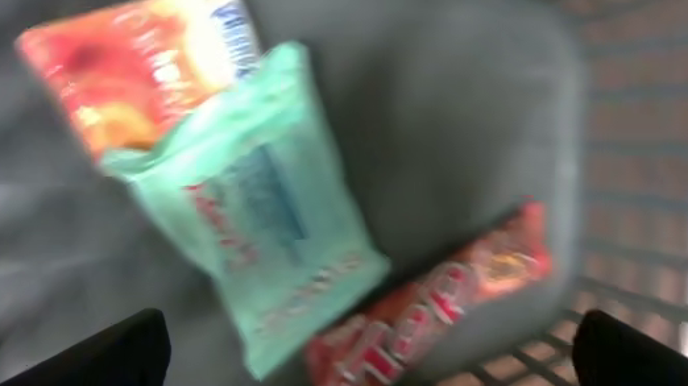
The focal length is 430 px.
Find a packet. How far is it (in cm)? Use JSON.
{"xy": [132, 61], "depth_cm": 15.2}
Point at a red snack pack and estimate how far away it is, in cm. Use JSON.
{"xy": [360, 355], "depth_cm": 21.7}
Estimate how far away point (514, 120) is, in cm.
28.1
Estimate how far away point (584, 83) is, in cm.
29.5
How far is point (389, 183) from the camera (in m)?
0.24
